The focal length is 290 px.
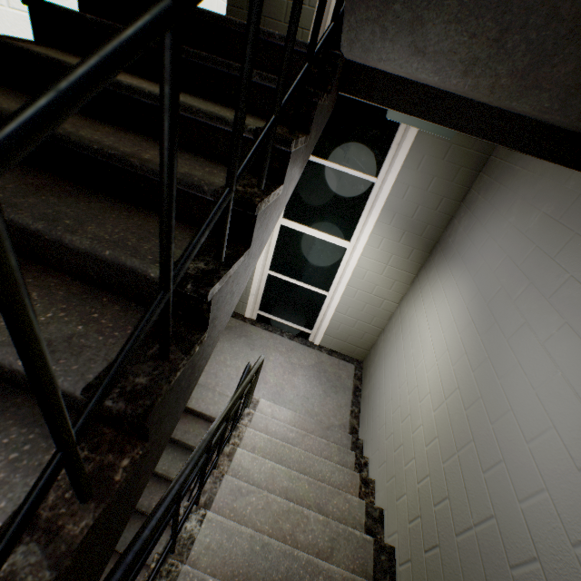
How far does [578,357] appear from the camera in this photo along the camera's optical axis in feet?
4.29

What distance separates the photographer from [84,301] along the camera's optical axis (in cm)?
91

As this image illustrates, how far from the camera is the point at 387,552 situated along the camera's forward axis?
2.07m

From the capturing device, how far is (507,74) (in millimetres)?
1168

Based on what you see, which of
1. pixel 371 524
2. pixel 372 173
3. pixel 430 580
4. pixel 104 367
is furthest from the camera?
pixel 372 173

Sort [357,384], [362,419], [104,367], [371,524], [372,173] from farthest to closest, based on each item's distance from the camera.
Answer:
[357,384] > [362,419] > [372,173] > [371,524] > [104,367]

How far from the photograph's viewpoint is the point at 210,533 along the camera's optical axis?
5.80ft

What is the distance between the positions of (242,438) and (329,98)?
9.25 feet

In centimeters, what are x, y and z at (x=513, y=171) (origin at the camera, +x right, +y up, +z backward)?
(186, 100, -243)

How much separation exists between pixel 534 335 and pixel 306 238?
2.95m

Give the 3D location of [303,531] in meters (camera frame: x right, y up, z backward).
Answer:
(0.09, -1.69, -2.04)

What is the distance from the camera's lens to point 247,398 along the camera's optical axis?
2998mm

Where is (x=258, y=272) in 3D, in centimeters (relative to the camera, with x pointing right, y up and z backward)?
(-49, 27, -439)

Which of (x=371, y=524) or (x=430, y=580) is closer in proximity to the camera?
(x=430, y=580)

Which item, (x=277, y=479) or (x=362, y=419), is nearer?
(x=277, y=479)

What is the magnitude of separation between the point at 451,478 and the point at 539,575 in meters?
0.67

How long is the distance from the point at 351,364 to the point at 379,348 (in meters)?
0.65

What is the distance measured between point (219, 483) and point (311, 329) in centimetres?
307

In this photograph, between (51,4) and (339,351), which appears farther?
(339,351)

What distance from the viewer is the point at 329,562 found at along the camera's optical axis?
1.94 m

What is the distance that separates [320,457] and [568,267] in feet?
8.66

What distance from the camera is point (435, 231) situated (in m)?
3.47

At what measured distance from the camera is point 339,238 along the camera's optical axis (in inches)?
158
